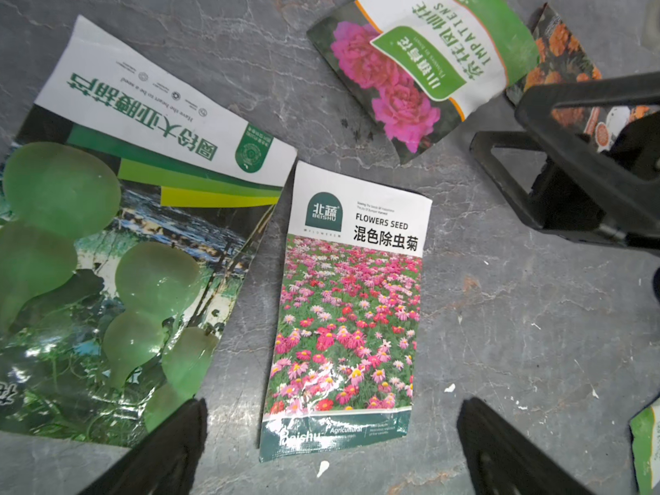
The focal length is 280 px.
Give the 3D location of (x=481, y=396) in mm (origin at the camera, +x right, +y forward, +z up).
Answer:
(133, 240, -122)

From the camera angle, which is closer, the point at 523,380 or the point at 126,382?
the point at 126,382

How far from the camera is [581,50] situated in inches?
10.99

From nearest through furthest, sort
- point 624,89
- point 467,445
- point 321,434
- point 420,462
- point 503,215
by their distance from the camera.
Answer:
point 467,445, point 624,89, point 321,434, point 420,462, point 503,215

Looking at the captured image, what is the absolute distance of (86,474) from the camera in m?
0.137

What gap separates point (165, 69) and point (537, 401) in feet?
1.288

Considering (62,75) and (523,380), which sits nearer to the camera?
(62,75)

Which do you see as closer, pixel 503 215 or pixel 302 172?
pixel 302 172

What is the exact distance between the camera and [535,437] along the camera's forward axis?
26.9 cm

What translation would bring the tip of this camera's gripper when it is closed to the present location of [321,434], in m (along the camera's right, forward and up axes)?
(-0.006, 0.086, -0.064)

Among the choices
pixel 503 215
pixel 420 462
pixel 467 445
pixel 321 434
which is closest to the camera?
pixel 467 445

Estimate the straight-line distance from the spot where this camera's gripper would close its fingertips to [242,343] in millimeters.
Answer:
87

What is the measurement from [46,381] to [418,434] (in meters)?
0.233

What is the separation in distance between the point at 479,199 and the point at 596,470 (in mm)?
337

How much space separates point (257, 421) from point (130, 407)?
6.7cm

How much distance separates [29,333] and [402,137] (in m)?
0.213

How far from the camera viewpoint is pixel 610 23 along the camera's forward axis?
0.316 meters

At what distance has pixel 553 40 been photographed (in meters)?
0.267

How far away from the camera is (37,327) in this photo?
0.126 meters

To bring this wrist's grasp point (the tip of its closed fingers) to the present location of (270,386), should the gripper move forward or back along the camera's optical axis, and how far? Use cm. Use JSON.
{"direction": "forward", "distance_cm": 7.2}

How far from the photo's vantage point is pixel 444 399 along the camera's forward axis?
0.225m

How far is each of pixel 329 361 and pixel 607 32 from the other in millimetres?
452

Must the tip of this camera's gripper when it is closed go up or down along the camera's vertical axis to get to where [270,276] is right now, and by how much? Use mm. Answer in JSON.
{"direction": "up", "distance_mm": 34}

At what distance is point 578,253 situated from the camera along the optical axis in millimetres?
295

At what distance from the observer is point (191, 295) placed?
151mm

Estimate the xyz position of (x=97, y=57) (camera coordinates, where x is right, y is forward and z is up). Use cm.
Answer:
(-11.2, 13.4, 8.6)

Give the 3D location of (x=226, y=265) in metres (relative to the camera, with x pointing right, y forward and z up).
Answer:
(-0.059, 0.158, -0.009)
